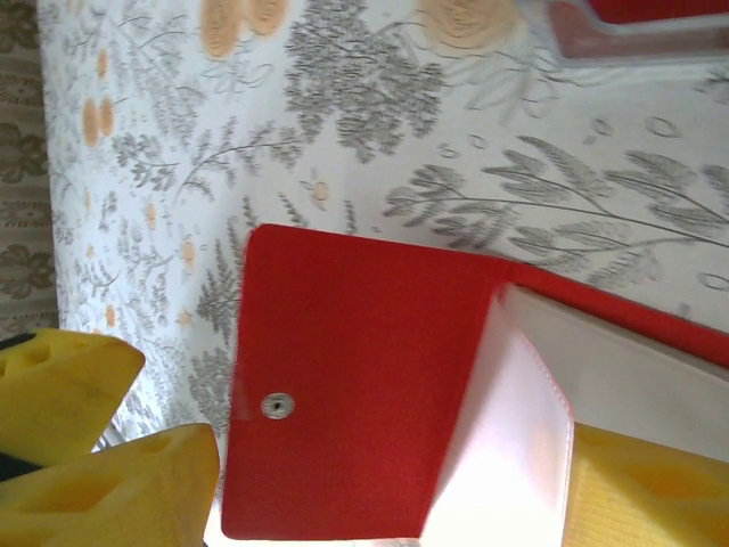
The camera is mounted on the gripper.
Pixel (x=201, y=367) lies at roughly 10.8 inches from the camera.
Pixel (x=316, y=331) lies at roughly 4.9 inches from the camera.
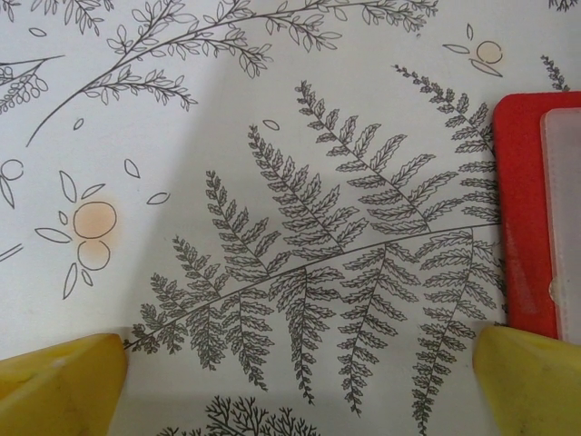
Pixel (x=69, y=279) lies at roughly 3.9 inches from the camera.
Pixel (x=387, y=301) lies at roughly 3.8 inches from the camera.
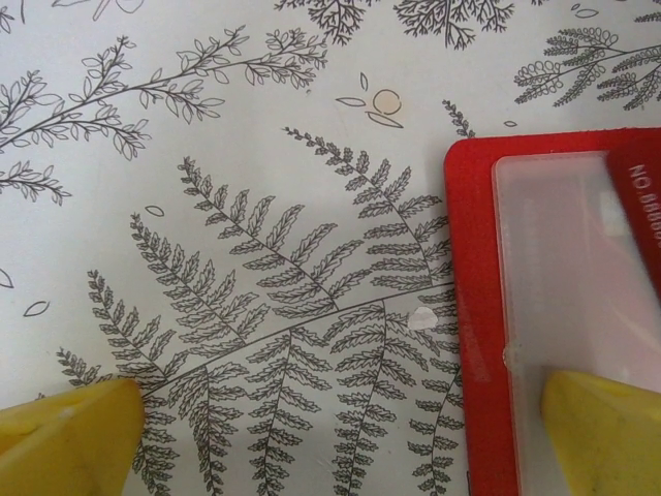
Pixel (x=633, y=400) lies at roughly 2.9 inches from the camera.
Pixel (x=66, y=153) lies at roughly 4.2 inches from the camera.
